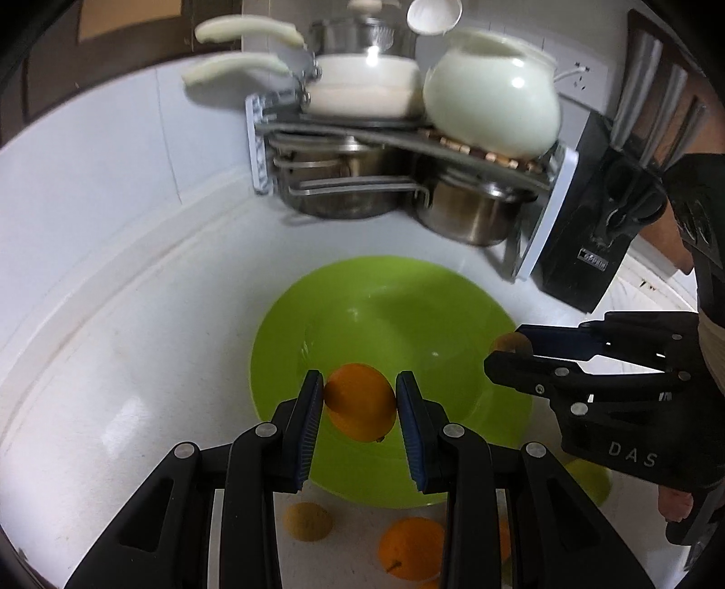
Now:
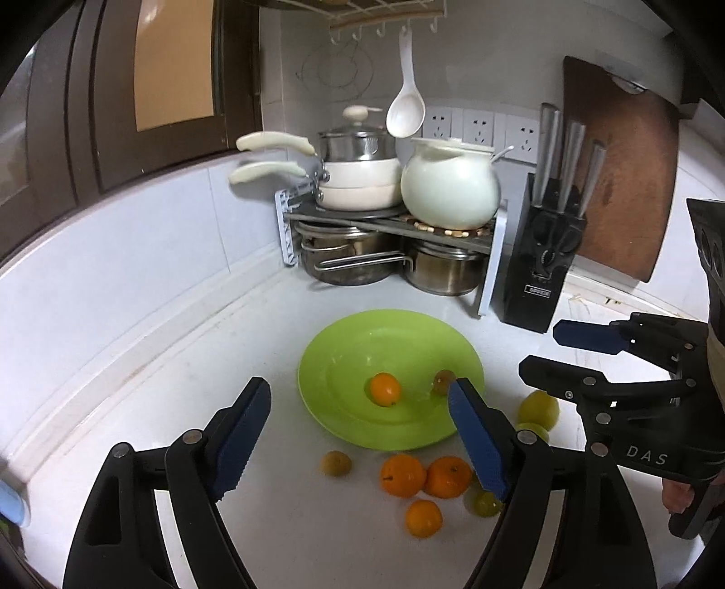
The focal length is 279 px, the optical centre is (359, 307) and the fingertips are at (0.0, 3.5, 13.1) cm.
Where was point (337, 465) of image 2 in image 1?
[311, 527]
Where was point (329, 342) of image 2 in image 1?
[302, 304]
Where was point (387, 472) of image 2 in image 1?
[391, 553]
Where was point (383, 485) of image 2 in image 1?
[383, 571]
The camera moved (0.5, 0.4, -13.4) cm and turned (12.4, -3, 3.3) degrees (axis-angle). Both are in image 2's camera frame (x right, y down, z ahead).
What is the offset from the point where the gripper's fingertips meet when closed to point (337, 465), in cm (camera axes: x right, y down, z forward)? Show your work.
Match in image 1: (311, 527)
Lens distortion: too large to triangulate
Estimated depth ≈ 22.2 cm
Right of the camera ≈ -2.0 cm
Down from the camera ≈ 14.3 cm
From the fingertips = (right, down, depth) - fingertips = (-2.0, 14.3, 22.2) - (0.0, 3.5, 13.1) = (-2.0, 10.8, 9.1) cm
Between the fingers? no
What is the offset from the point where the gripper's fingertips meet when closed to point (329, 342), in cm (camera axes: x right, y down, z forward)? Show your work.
Match in image 1: (302, 304)
Lens distortion: small
With the camera's turn undone = (302, 304) rotated by (-12.4, 3, -3.3) degrees = (318, 368)
Disparity in y = 368 - 342 = 26 px
Pixels from centre = 368 - 307 = 61 px
Depth = (focal length * move down - pixels from centre * move ahead) / disparity = (279 * 0.4 - 61 * (-13.4)) / 26 = (111.6 - (-817.4)) / 26 = 929 / 26 = 35.7 cm
Right of the camera = (x - centre x) * depth / focal length = (329 - 359) * 35.7 / 279 = -3.8 cm
Down from the camera = (y - centre y) * depth / focal length = (342 - 307) * 35.7 / 279 = 4.5 cm
From the fingertips = (right, down, depth) - fingertips = (-3.8, 4.5, 35.7) - (0.0, 3.5, 13.1) = (-3.8, 1.0, 22.6) cm
Between the fingers? no
